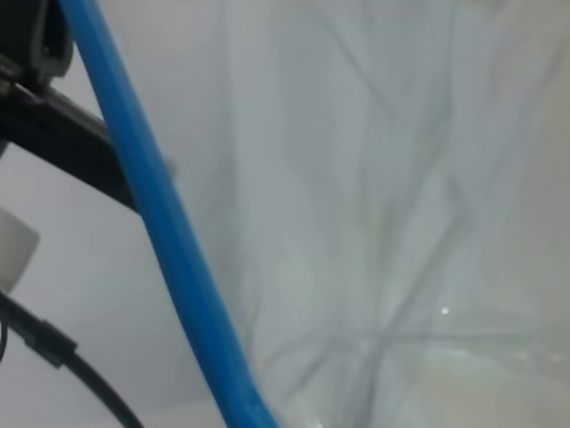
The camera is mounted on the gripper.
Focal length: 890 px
What's the depth of the spot at x=85, y=280 in this frame?
835 mm
Compute the depth of the spot at x=45, y=419 in camera coordinates.
899 mm
Please give distance of the spot at x=85, y=280 from the spot at x=116, y=308.
45 mm
The spot at x=65, y=265 is how far from the camera?
822 mm
How far off is the spot at x=48, y=274 from whoever took this picture?
820 mm
